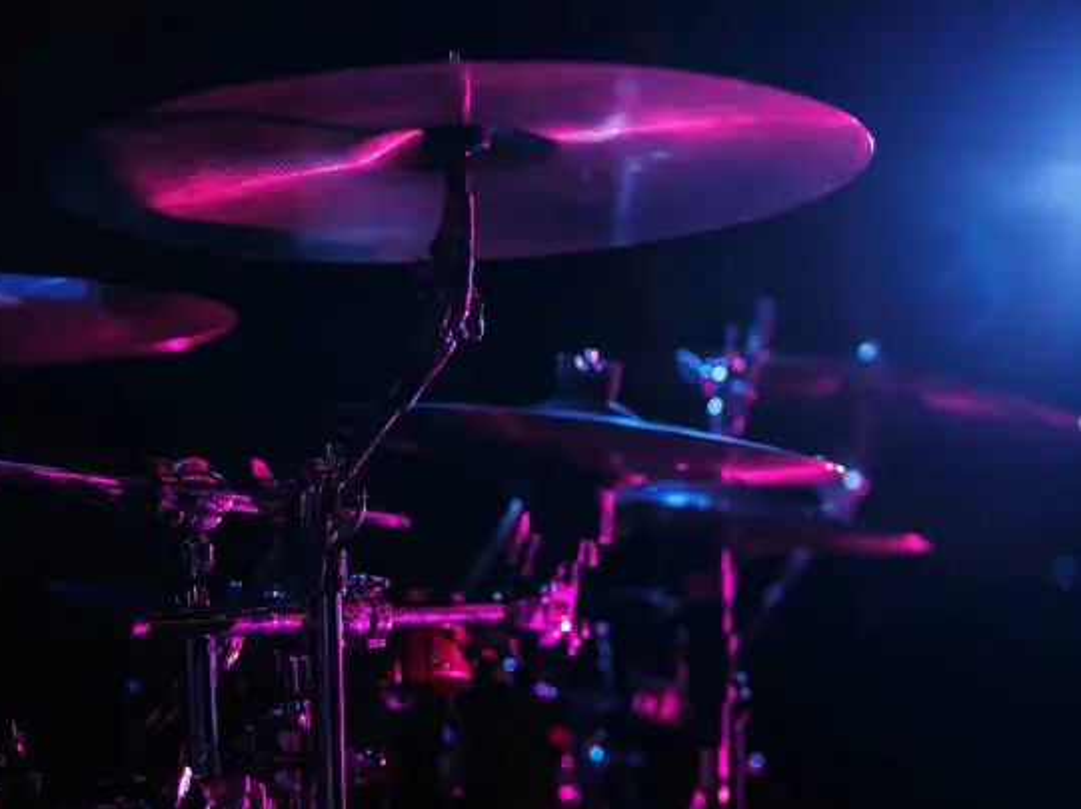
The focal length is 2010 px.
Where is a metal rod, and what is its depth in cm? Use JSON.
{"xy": [302, 620], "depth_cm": 135.5}
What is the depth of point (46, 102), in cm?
157.8
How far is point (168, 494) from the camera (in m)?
1.330
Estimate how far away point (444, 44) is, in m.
1.155
